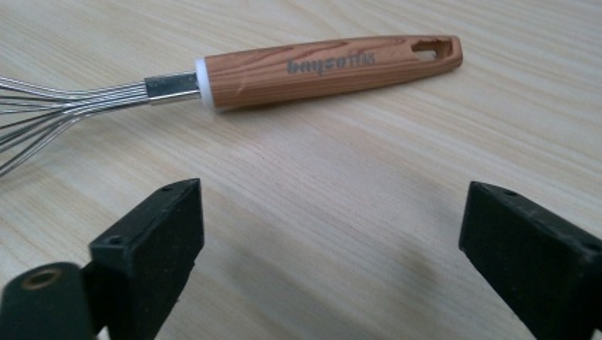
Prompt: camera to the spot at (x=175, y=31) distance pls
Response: 16 cm

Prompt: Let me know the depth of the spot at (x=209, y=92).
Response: 12 cm

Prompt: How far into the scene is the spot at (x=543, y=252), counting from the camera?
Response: 6 cm

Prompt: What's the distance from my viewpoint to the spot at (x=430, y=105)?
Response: 14 cm

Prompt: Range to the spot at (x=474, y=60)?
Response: 15 cm

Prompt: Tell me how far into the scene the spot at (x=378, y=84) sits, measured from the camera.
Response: 14 cm

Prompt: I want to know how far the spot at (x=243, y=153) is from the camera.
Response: 13 cm

